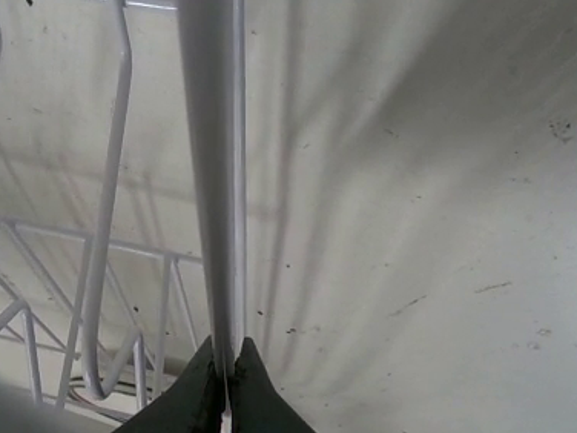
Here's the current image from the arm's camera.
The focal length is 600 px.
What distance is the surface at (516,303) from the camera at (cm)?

around 22.3 cm

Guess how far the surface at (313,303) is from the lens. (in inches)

around 10.6 in

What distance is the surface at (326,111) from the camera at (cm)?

around 16.0 cm

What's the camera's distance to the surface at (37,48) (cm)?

around 16.6 cm

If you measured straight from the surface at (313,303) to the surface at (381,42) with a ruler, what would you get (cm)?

around 15.3 cm

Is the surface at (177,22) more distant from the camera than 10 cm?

yes

